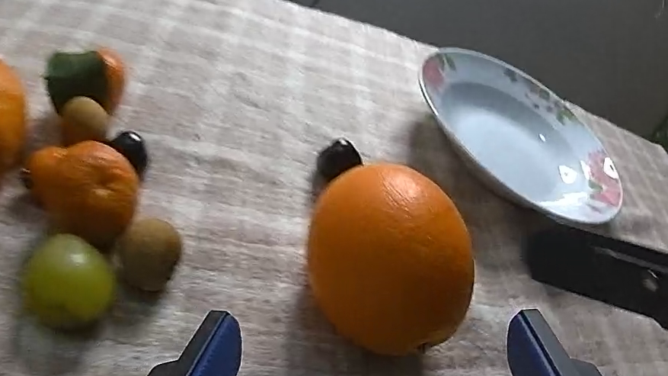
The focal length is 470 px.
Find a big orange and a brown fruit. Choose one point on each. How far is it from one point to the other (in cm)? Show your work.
Big orange: at (391, 257), depth ~ 15.5 cm
Brown fruit: at (150, 246), depth ~ 15.8 cm
Offset across the image ~ 8.8 cm
Depth offset = 15.8 - 15.5 = 0.3 cm
Distance = sqrt(offset across the image**2 + depth offset**2) = sqrt(8.8**2 + 0.3**2) = 8.8 cm
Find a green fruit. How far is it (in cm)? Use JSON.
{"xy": [65, 277], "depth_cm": 13.0}
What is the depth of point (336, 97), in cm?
30.8
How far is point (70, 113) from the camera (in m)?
0.177
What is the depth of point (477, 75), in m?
0.371
